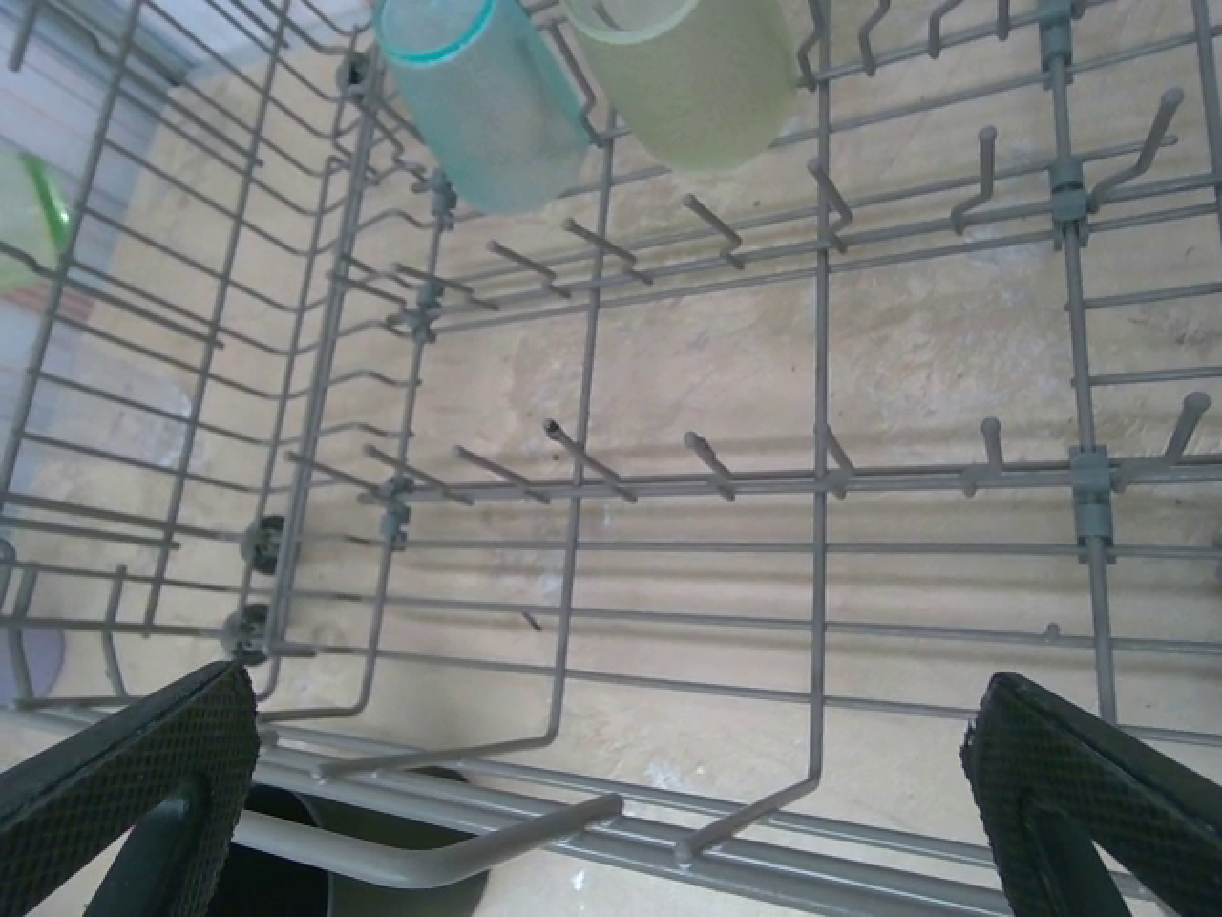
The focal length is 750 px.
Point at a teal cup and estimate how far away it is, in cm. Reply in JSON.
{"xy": [478, 96], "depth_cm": 31.0}
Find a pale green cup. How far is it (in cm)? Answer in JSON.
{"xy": [688, 67], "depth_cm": 26.9}
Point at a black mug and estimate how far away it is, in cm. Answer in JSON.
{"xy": [283, 879], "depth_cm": 32.7}
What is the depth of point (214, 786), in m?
0.09
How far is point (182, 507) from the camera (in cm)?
52.8
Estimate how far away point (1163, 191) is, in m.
0.27
